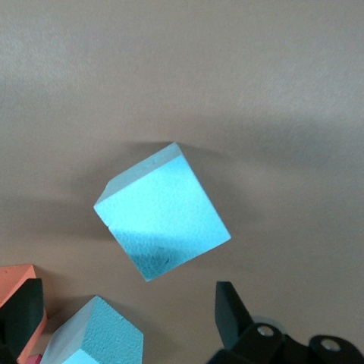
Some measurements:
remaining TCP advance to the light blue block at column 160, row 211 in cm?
0.8 cm.
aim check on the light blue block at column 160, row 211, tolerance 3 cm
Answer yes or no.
No.
